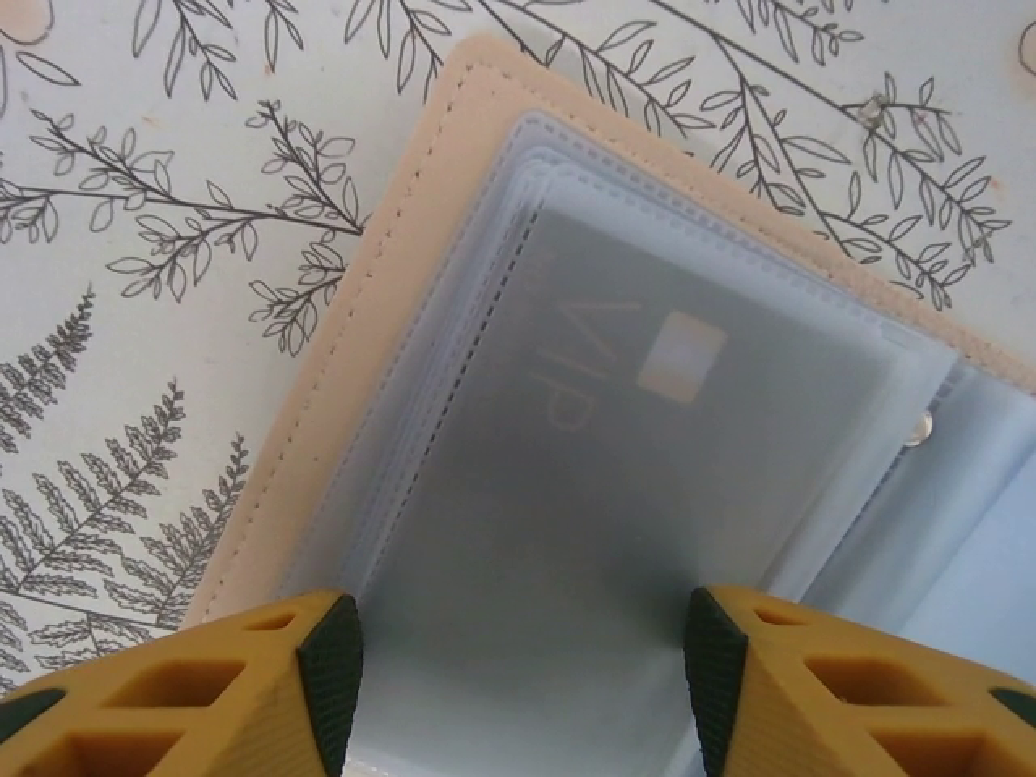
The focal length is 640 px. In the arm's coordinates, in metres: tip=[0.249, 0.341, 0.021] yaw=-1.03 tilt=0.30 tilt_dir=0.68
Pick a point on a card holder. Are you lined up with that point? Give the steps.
Card holder: at (348, 347)
Going straight down, the gripper lands at: (524, 607)
Offset right in the picture ≈ -0.027 m
Offset up in the picture ≈ 0.039 m
Picture right, in the arm's axes = (cos(yaw), sin(yaw)) = (cos(-1.03), sin(-1.03)) = (0.515, -0.857)
Picture up, in the arm's axes = (-sin(yaw), cos(yaw)) = (0.857, 0.515)
Move = offset right × picture right + offset up × picture up = -0.027 × (0.515, -0.857) + 0.039 × (0.857, 0.515) = (0.020, 0.043) m
Target = tip + move = (0.249, 0.341) + (0.020, 0.043) = (0.269, 0.384) m
Length of the move = √(0.020² + 0.043²) = 0.047 m
Lined up (within 0.02 m)? 0.047 ≥ 0.02, so no
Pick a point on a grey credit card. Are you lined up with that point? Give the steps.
Grey credit card: at (615, 439)
Going straight down, the gripper lands at: (524, 607)
Offset right in the picture ≈ 0.013 m
Offset up in the picture ≈ 0.026 m
Picture right, in the arm's axes = (cos(yaw), sin(yaw)) = (cos(-1.03), sin(-1.03)) = (0.515, -0.857)
Picture up, in the arm's axes = (-sin(yaw), cos(yaw)) = (0.857, 0.515)
Move = offset right × picture right + offset up × picture up = 0.013 × (0.515, -0.857) + 0.026 × (0.857, 0.515) = (0.029, 0.002) m
Target = tip + move = (0.249, 0.341) + (0.029, 0.002) = (0.278, 0.343) m
Length of the move = √(0.029² + 0.002²) = 0.029 m
Lined up (within 0.02 m)? 0.029 ≥ 0.02, so no
